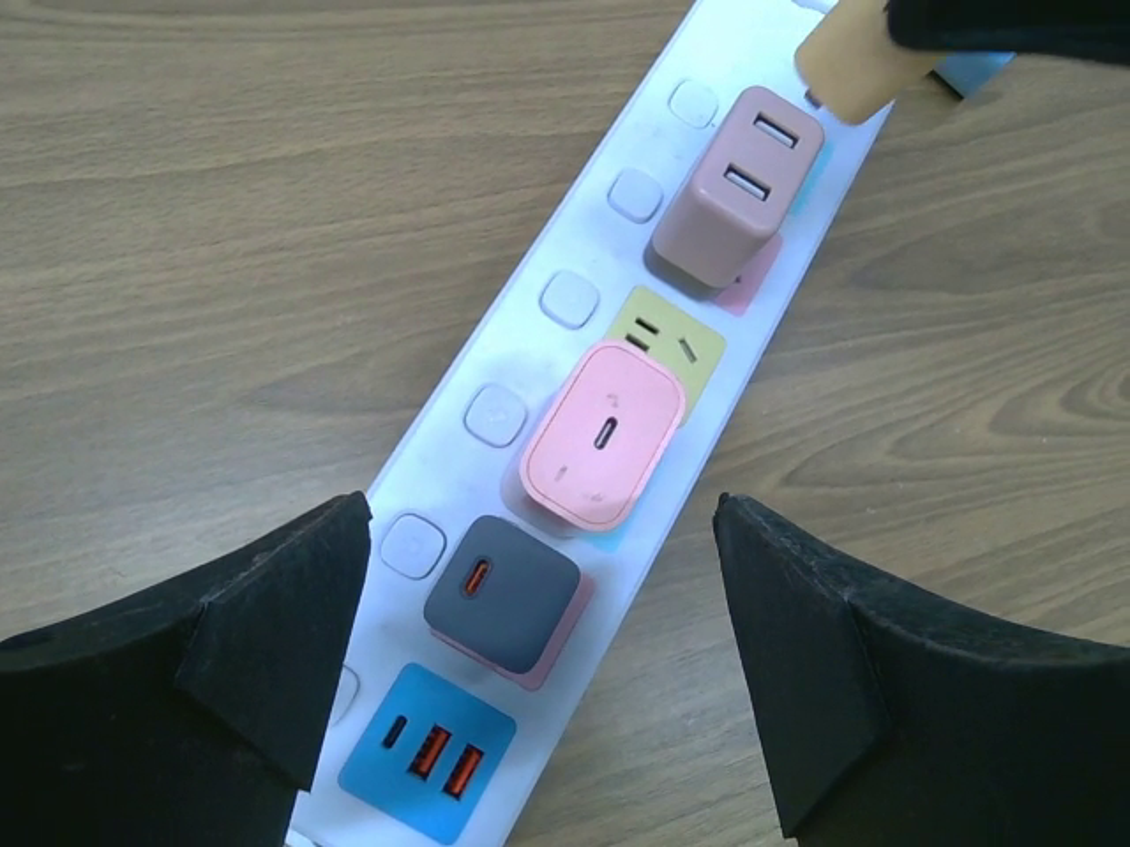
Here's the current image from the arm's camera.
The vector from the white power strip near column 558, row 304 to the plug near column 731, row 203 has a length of 5.7 centimeters.
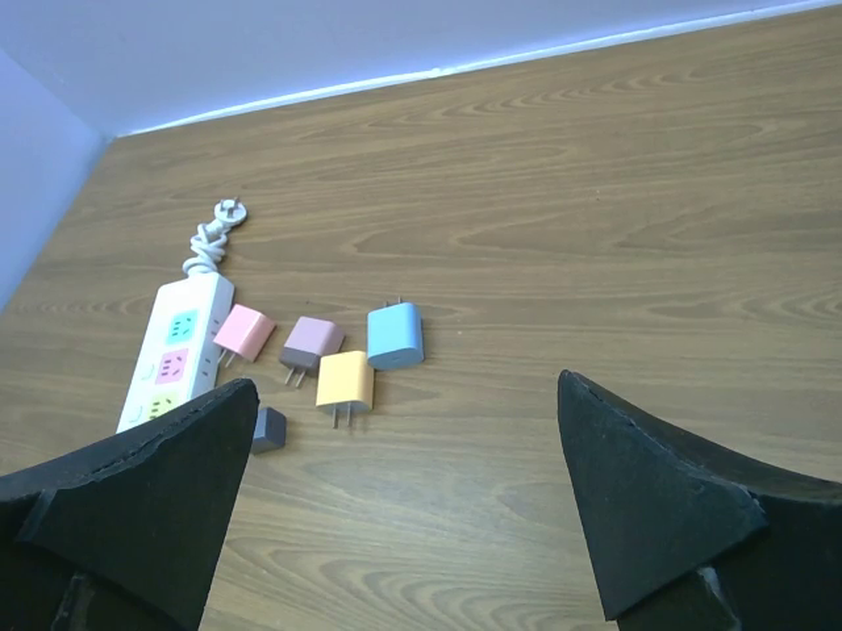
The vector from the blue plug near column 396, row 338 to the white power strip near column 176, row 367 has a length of 22.0 centimeters.
